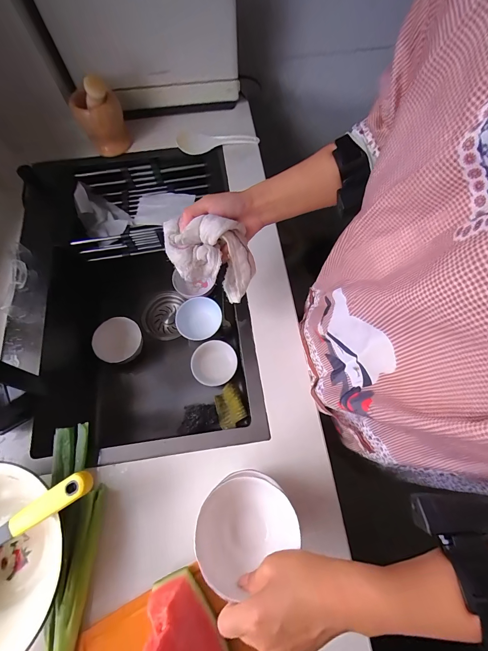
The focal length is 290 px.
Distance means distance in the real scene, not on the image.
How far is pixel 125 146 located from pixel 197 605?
2.984 ft

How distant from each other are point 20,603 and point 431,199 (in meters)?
0.640

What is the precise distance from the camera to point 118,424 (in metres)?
0.945

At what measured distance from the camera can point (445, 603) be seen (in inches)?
9.04

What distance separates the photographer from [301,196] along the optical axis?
0.404 m

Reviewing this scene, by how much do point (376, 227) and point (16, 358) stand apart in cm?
61.1

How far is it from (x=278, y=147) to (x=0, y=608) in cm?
135.1

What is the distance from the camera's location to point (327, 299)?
33.9cm

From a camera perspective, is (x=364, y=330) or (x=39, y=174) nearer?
(x=364, y=330)

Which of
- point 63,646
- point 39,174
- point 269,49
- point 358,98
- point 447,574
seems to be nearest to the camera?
point 447,574

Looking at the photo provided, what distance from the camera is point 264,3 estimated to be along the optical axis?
0.663 metres

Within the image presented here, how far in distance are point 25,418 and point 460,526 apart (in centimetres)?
59.9

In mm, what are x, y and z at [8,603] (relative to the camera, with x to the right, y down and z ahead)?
(-314, 370, 391)

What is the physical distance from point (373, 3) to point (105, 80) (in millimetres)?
847

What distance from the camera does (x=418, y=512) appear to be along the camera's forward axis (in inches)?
11.03

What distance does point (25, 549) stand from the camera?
41.9 cm

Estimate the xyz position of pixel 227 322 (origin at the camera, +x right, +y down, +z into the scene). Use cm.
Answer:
(-4.3, -0.9, 77.5)

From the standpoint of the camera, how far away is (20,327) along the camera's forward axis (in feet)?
1.834

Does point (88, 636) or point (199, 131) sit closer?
point (88, 636)

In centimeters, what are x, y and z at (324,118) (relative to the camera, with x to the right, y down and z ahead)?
(30.0, -77.3, 109.7)

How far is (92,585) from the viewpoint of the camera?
0.406 m

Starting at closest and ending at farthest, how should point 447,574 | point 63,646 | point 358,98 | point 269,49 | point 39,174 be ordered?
1. point 447,574
2. point 63,646
3. point 39,174
4. point 269,49
5. point 358,98

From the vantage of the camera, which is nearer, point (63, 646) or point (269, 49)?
point (63, 646)
